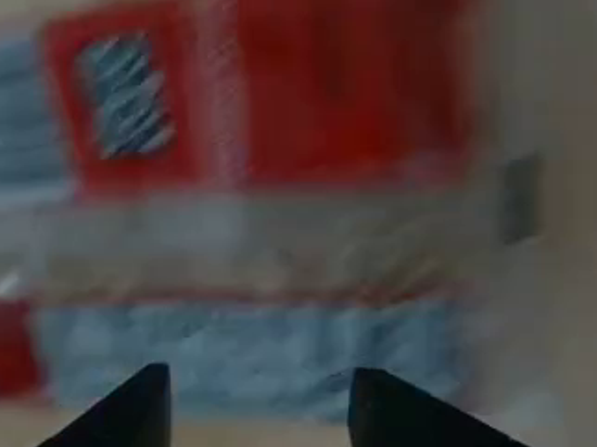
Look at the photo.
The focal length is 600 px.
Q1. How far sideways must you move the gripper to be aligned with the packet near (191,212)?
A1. left by 1.5 centimetres

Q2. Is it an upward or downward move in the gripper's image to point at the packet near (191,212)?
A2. up

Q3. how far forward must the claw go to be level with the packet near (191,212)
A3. about 3.7 centimetres

